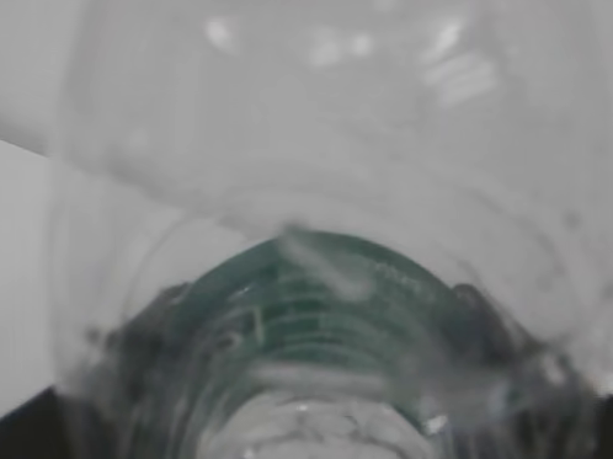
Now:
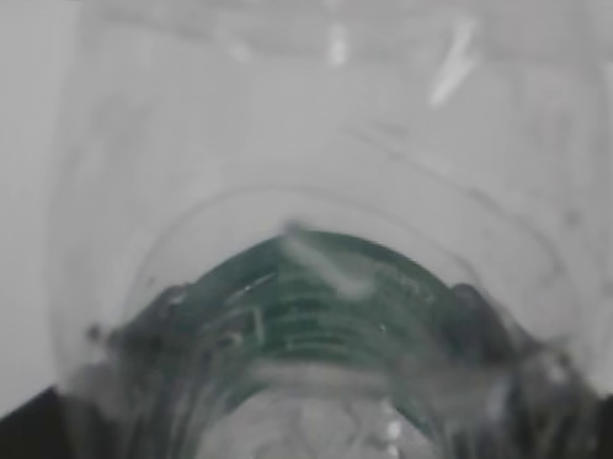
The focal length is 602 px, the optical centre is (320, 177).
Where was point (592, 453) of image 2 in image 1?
on the gripper
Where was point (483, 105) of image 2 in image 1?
hidden
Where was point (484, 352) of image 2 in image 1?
on the gripper
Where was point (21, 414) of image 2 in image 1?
on the gripper
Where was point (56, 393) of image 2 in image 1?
on the gripper
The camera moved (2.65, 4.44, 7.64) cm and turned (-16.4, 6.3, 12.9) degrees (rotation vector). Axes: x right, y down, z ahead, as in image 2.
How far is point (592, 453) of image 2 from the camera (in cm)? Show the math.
In image 1: it moves with the camera, so can't triangulate
Depth by eye ≈ 6.6 cm
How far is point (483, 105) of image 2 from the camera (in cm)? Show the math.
In image 1: hidden, so can't triangulate
Depth by eye ≈ 35.4 cm
